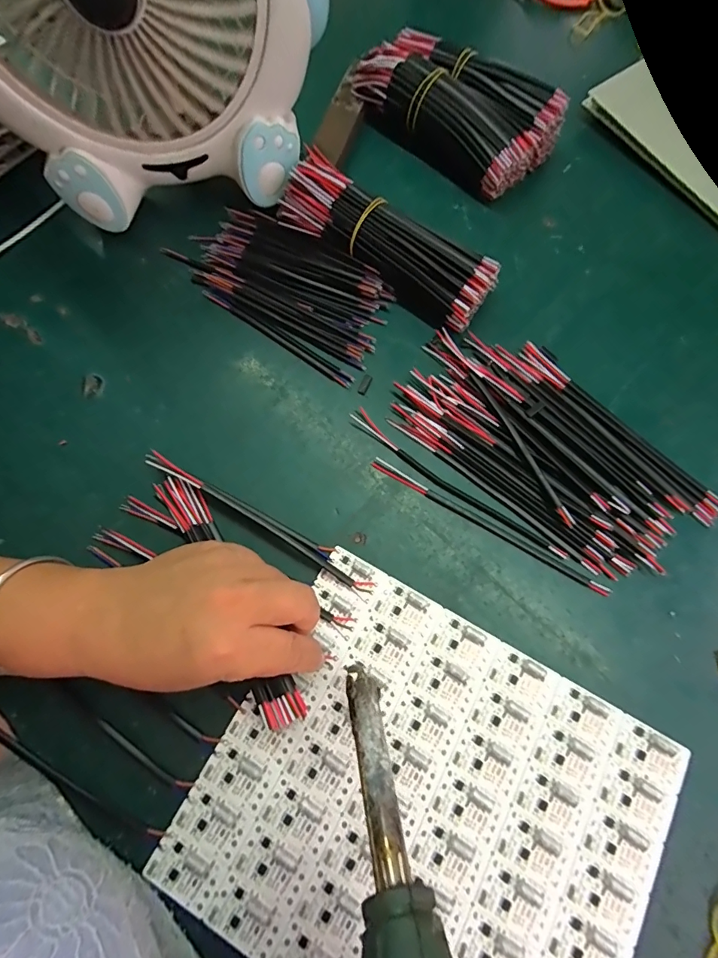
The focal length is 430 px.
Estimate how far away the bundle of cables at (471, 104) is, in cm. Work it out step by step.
Opposite edges: (355, 62), (547, 158)
Real size ≈ 19.1 cm
Size in pixels = √((547 - 355)² + (158 - 62)²) = 215 px
Depth = focal length · real size / size in pixels = 430 · 19.1 / 215 = 38.2 cm
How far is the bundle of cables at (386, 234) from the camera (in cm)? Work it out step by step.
Opposite edges: (288, 180), (483, 304)
Real size ≈ 18.0 cm
Size in pixels = √((483 - 288)² + (304 - 180)²) = 231 px
Depth = focal length · real size / size in pixels = 430 · 18.0 / 231 = 33.5 cm
